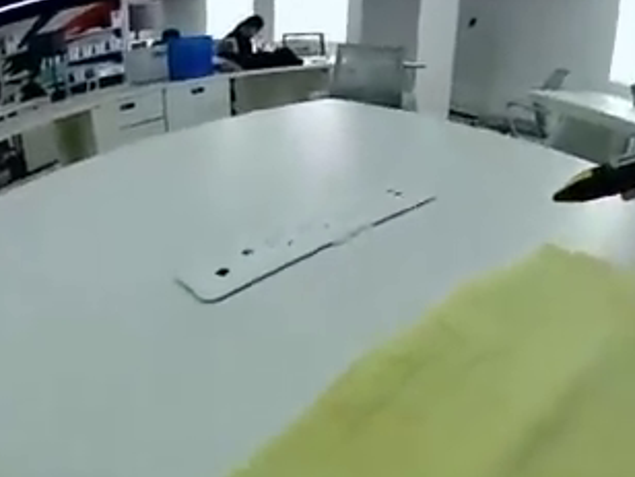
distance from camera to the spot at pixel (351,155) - 25 inches
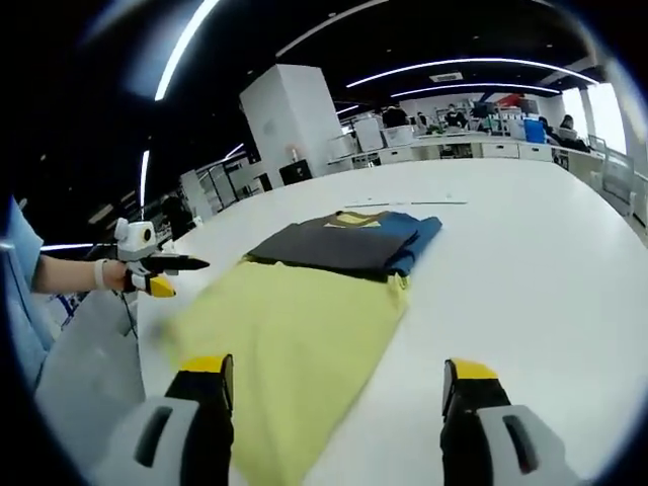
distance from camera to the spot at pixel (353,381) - 5 inches
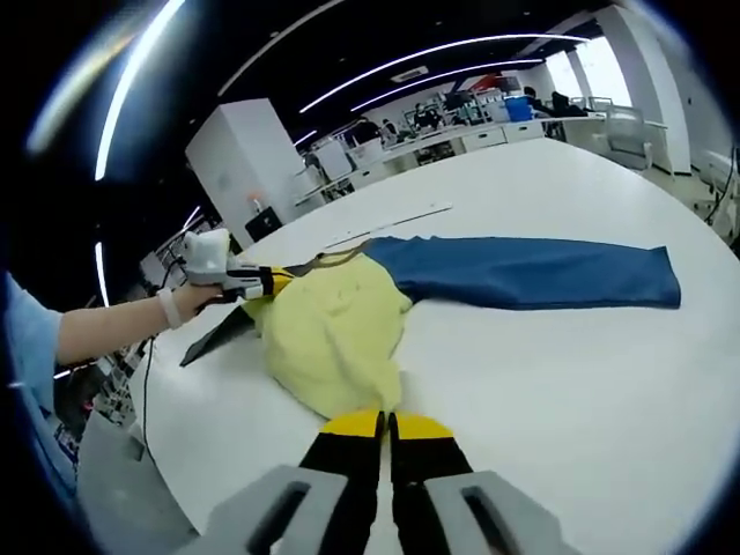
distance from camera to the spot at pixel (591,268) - 7 inches
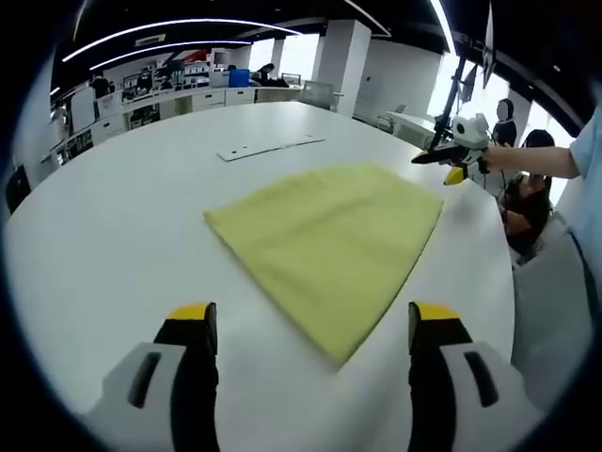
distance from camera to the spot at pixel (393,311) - 7 inches
